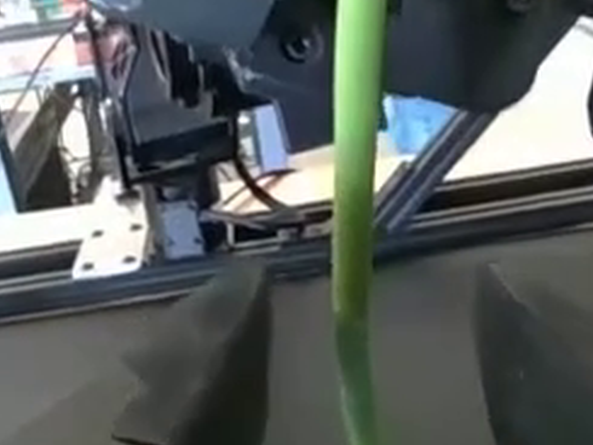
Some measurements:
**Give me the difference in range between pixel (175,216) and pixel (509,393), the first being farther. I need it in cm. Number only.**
45.2

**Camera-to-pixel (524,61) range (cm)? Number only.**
11.5

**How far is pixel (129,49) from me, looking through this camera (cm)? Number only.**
48.2

